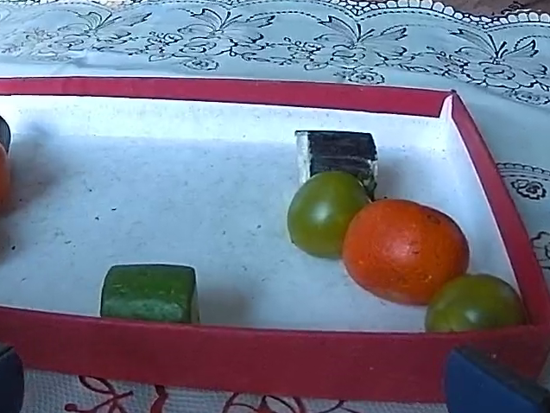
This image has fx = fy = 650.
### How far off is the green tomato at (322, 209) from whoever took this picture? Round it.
25 centimetres

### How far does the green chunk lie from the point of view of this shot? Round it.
19 centimetres

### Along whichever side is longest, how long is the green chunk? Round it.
3 centimetres

